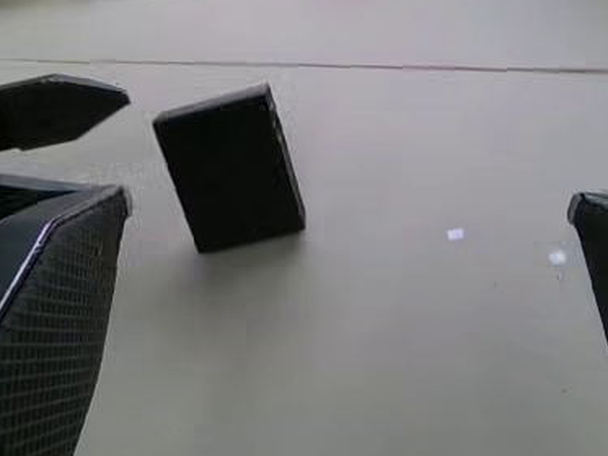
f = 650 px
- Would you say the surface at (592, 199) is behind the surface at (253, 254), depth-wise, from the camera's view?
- No.
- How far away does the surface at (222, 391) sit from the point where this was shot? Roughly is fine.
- Around 0.22 m.
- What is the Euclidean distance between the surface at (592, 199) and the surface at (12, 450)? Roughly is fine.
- Around 0.09 m.
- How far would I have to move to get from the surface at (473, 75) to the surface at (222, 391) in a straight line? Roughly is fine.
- Around 0.18 m.
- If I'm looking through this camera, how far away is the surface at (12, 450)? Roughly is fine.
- Around 0.06 m.
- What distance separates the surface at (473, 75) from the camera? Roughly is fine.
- Around 0.30 m.
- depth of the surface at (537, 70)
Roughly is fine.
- Around 0.29 m.
